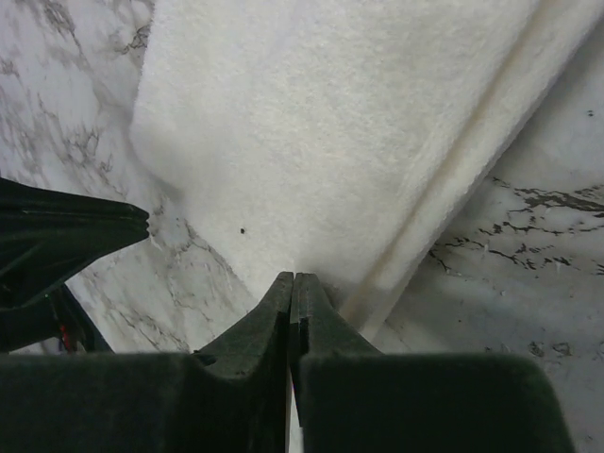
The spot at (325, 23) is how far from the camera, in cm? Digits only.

12.4

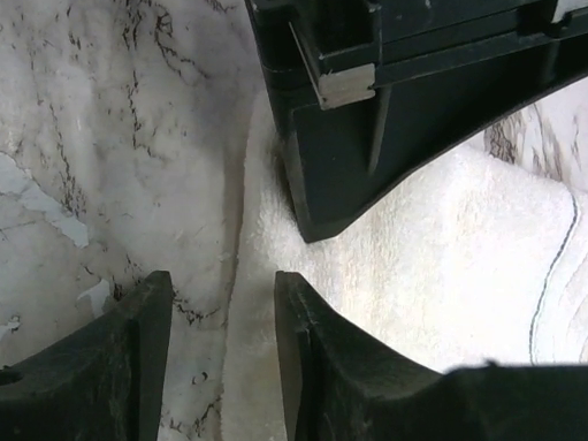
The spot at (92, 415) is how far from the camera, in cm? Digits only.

6.7

